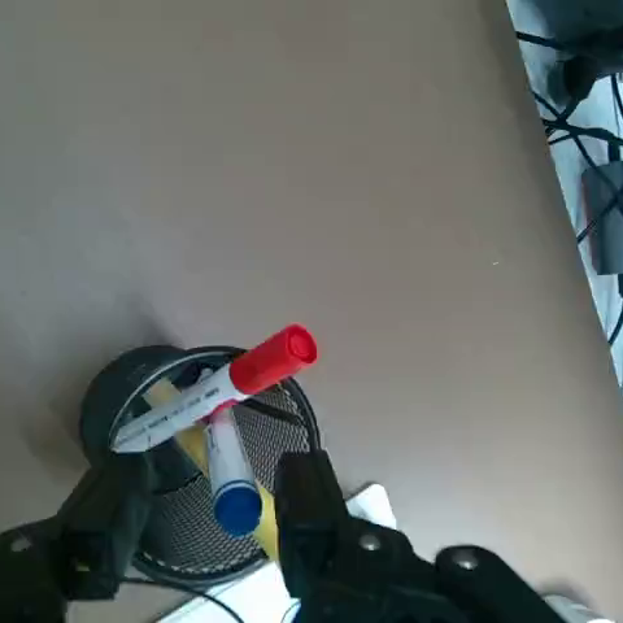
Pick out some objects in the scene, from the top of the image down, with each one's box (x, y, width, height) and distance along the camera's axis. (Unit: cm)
- red marker: [112, 324, 205, 129], 16.3 cm
- blue marker: [205, 408, 57, 129], 15.3 cm

